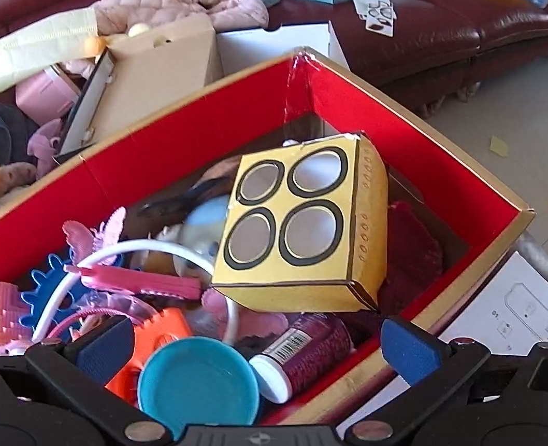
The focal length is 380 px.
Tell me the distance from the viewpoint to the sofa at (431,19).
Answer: 1095 mm from the camera.
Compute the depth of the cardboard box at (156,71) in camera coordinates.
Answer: The cardboard box at (156,71) sits about 636 mm away.
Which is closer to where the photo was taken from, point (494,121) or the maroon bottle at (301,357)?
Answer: Should be the maroon bottle at (301,357).
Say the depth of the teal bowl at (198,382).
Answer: It's about 228 mm away.
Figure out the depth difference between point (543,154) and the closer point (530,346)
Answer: Around 888 mm deeper.
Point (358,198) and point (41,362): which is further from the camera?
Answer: Point (358,198), I'd say.
